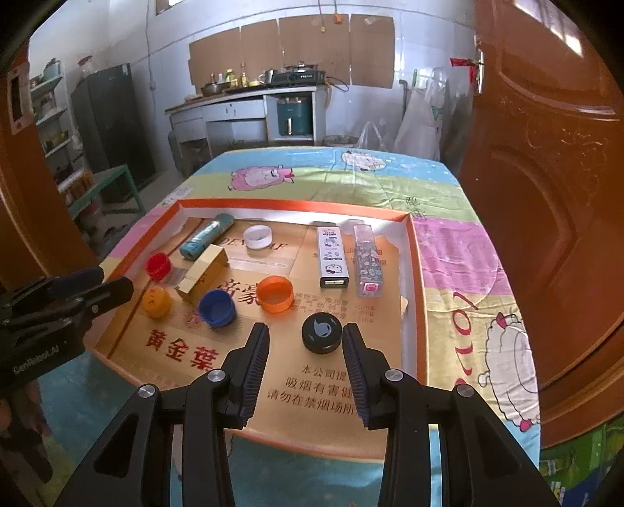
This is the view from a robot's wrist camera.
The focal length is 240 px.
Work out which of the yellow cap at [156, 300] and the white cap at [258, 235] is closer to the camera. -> the yellow cap
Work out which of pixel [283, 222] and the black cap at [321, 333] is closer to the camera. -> the black cap at [321, 333]
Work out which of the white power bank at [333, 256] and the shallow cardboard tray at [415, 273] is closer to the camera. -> the shallow cardboard tray
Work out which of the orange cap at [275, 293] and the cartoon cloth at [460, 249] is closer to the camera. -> the orange cap
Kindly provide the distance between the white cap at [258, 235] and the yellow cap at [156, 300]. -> approx. 13 centimeters
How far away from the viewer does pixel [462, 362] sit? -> approx. 15 centimeters
